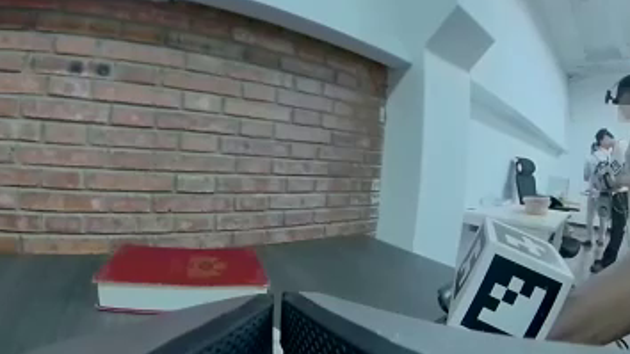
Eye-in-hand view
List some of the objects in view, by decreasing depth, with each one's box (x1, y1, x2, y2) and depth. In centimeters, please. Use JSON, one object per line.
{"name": "black office chair", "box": [514, 158, 537, 203], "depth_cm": 193.8}
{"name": "red book", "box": [94, 245, 269, 313], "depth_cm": 38.7}

